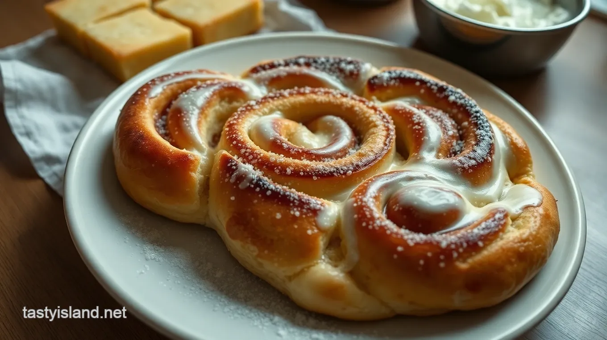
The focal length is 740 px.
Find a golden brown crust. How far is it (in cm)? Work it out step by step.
Pixel: (345, 184)
Edges: (117, 124), (554, 239)
Size in pixels = √((554 - 117)² + (239 - 124)²) = 452 px
Real size ≈ 21.0 cm
Distance = focal length · real size / size in pixels = 740 · 21.0 / 452 = 34.4 cm
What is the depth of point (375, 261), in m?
0.311
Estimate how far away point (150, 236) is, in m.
0.345
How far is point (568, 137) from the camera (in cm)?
44.9
